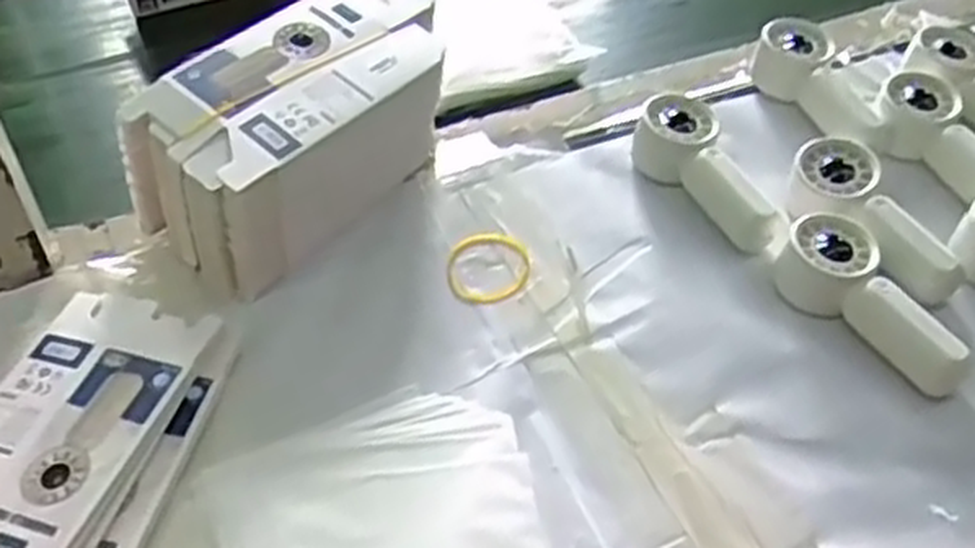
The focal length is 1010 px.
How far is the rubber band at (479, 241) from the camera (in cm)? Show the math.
Opposite edges: (445, 268), (531, 268)
True size ~ 4.7 cm
Apparent size = 531 - 445 = 86 px
Depth = focal length * true size / apparent size = 1010 * 4.7 / 86 = 55.2 cm
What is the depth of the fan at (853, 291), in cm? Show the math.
Opposite edges: (787, 238), (968, 359)
True size ~ 11.2 cm
Apparent size = sqrt((968 - 787)**2 + (359 - 238)**2) = 218 px
Depth = focal length * true size / apparent size = 1010 * 11.2 / 218 = 51.9 cm
